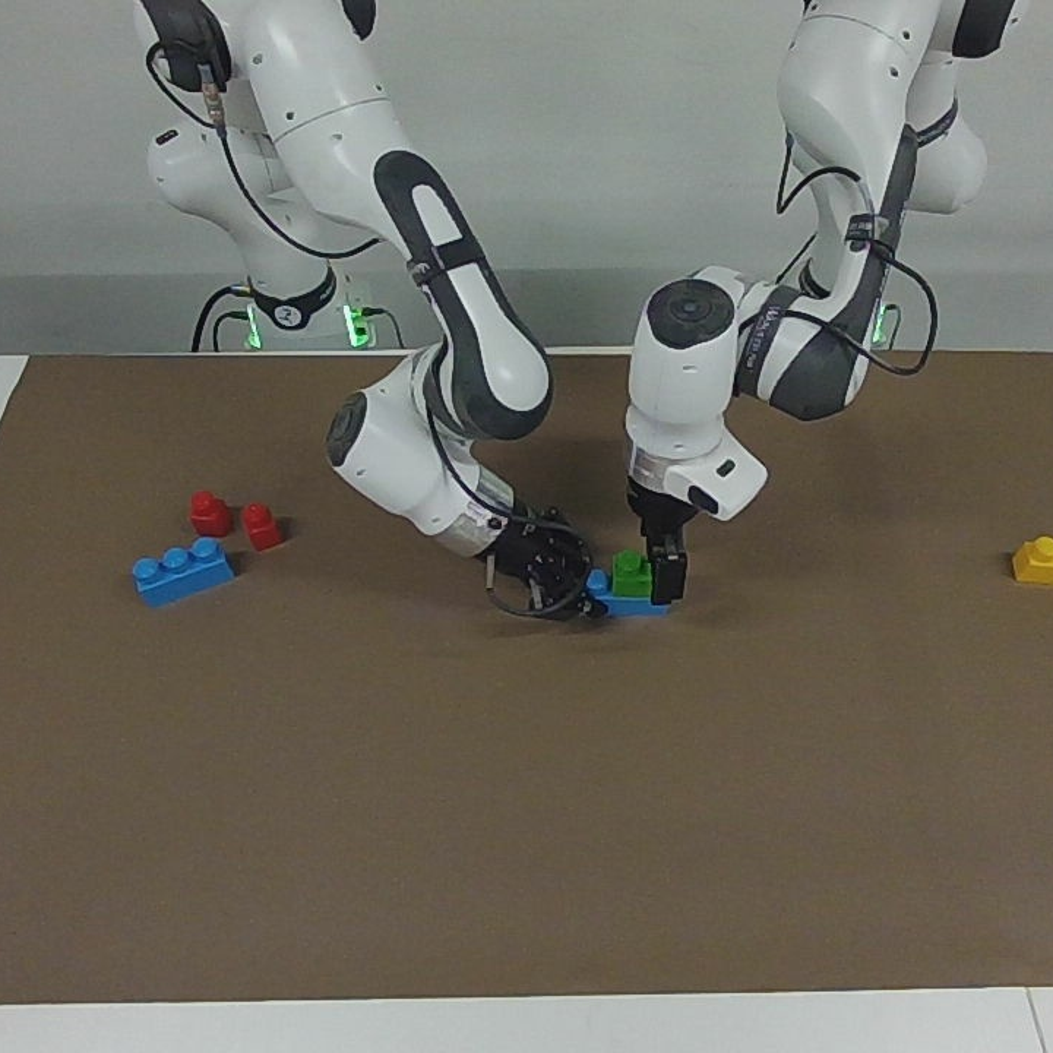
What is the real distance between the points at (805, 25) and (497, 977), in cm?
86.1
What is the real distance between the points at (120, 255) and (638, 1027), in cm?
174.9
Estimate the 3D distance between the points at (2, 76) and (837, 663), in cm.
165.5
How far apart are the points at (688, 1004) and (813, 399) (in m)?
0.53
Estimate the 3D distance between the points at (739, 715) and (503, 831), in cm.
26.9
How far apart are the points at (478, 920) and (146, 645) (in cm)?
46.7
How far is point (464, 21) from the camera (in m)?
1.49
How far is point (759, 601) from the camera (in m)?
1.02
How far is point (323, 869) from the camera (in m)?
0.84
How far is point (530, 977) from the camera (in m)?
0.79
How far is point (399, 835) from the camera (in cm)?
86.0
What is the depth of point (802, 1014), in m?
0.78
